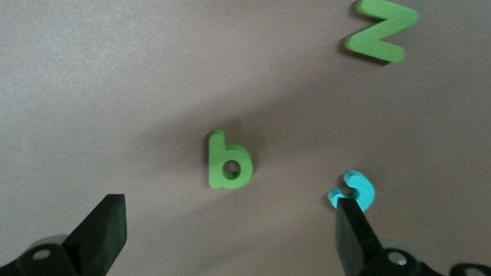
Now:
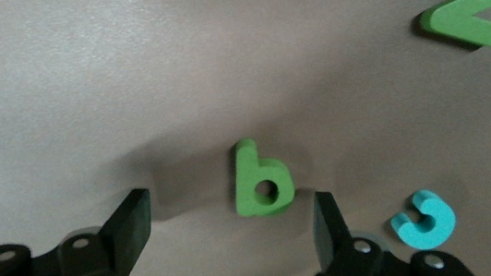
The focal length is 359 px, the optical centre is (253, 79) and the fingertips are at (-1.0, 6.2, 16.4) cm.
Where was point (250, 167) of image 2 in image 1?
[219, 150]
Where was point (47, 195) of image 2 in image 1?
[63, 172]
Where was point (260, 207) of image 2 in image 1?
[227, 181]
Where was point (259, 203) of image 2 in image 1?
[226, 178]
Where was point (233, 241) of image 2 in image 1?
[206, 207]
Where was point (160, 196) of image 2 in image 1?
[150, 172]
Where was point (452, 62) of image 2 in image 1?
[368, 73]
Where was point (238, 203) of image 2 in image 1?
[210, 178]
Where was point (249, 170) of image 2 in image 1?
[219, 152]
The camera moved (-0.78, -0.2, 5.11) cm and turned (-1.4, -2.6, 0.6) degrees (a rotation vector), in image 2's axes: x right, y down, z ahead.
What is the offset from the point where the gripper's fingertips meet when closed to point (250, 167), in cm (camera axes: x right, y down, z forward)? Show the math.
In image 1: (219, 150)
Lens distortion: small
With the camera's turn undone = (219, 150) rotated by (1.4, 2.6, -0.6) degrees = (236, 141)
Shift in y = 141 − 167 = -26 px
Pixels from centre = 141 − 79 = 62 px
Depth = (focal length × move down − pixels from centre × move ahead) ÷ shift = (359 × (-0.2) − 62 × 5.11) ÷ (-26) = (-71.8 − 316.82) ÷ (-26) = -388.62 ÷ (-26) = 14.9 cm
Right of the camera = (x − centre x) × depth ÷ focal length = (250 − 253) × 14.9 ÷ 359 = -0.1 cm
Down from the camera = (y − centre y) × depth ÷ focal length = (167 − 79) × 14.9 ÷ 359 = 3.7 cm
From the fingertips = (right, down, depth) − fingertips = (-0.1, 3.7, 14.9) − (-1.0, 6.2, 16.4) = (0.9, -2.5, -1.5) cm
Between the fingers? no
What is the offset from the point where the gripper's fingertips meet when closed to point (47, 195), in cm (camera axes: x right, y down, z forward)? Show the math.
In image 1: (63, 172)
Lens distortion: small
With the camera's turn undone = (63, 172) rotated by (1.4, 2.6, -0.6) degrees = (85, 163)
Shift in x = 85 − 47 = 38 px
Pixels from centre = 85 − 253 = -168 px
Depth = (focal length × move right − pixels from centre × move ahead) ÷ shift = (359 × (-0.78) − (-168) × 5.11) ÷ 38 = (-280.02 − (-858.48)) ÷ 38 = 578.46 ÷ 38 = 15.2 cm
Right of the camera = (x − centre x) × depth ÷ focal length = (47 − 253) × 15.2 ÷ 359 = -8.7 cm
Down from the camera = (y − centre y) × depth ÷ focal length = (195 − 79) × 15.2 ÷ 359 = 4.9 cm
From the fingertips = (right, down, depth) − fingertips = (-8.7, 4.9, 15.2) − (-1.0, 6.2, 16.4) = (-7.7, -1.3, -1.2) cm
Between the fingers? no
